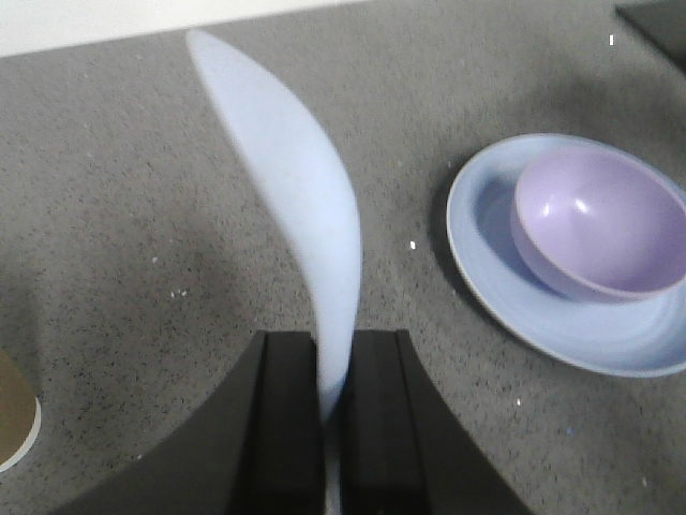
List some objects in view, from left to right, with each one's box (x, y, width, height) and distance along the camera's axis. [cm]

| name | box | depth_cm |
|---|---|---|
| light blue plate | [447, 134, 239, 244] | 40.1 |
| purple bowl | [510, 145, 176, 156] | 45.4 |

